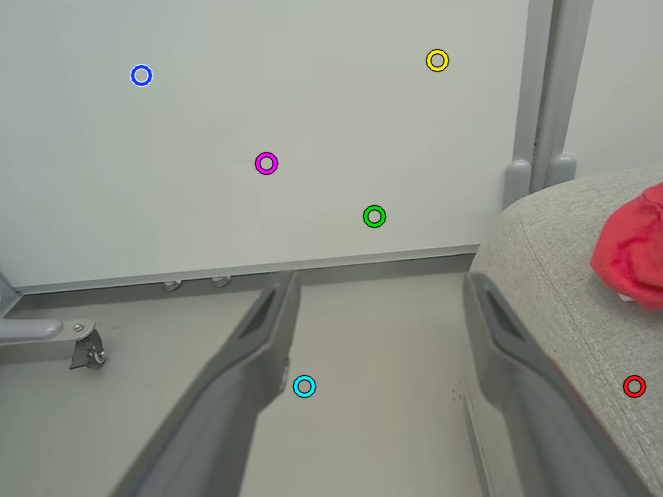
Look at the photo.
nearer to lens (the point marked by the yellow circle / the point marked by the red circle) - The point marked by the red circle.
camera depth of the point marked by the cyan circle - 0.60 metres.
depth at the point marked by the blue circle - 0.54 metres.
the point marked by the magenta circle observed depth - 0.61 metres.
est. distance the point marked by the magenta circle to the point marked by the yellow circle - 0.27 metres.
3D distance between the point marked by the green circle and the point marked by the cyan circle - 0.28 metres.
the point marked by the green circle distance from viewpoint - 0.66 metres.
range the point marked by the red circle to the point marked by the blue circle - 0.61 metres.
